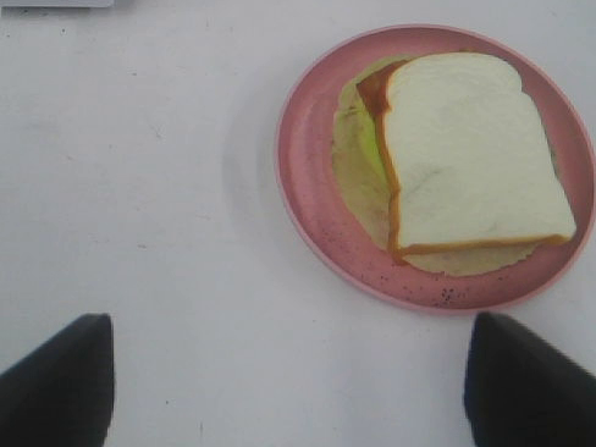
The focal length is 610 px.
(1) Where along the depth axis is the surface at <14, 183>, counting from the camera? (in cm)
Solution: 40.2 centimetres
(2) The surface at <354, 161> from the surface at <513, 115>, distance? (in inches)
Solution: 4.1 inches
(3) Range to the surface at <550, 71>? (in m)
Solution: 0.466 metres
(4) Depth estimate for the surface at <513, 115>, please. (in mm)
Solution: 389 millimetres
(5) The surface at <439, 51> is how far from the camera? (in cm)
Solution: 43.1 centimetres
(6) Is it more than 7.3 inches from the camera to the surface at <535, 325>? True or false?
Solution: true
